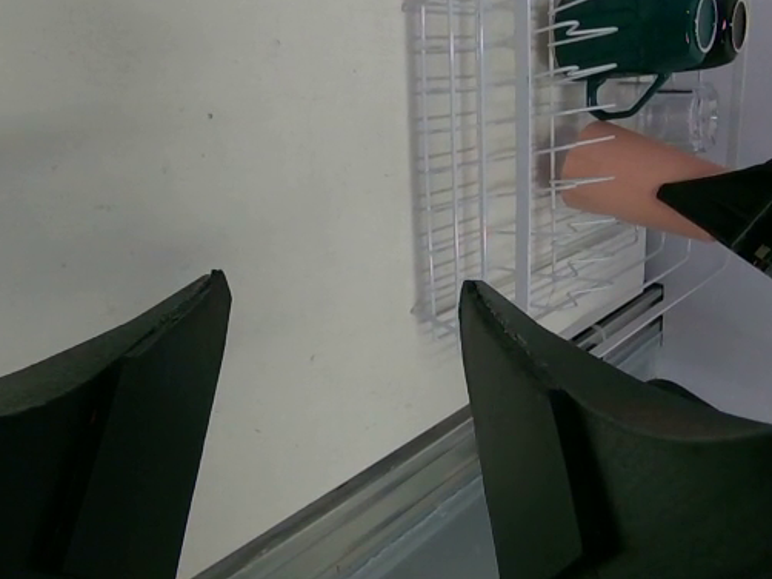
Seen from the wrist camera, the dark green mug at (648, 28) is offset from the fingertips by 22.6 centimetres to the right.
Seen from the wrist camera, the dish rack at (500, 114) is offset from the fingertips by 11.9 centimetres to the right.
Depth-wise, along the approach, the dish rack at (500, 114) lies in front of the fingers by 32.6 centimetres.
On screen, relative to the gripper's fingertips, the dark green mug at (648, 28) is higher.
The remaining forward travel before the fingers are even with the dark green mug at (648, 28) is 34.2 centimetres.
